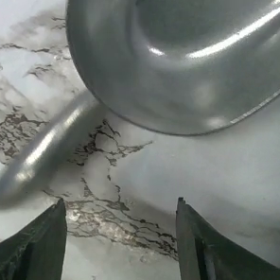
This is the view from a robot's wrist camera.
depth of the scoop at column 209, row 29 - 16 cm
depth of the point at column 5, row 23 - 20 cm
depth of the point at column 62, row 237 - 14 cm
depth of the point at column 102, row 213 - 18 cm
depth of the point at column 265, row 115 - 16 cm
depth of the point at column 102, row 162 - 18 cm
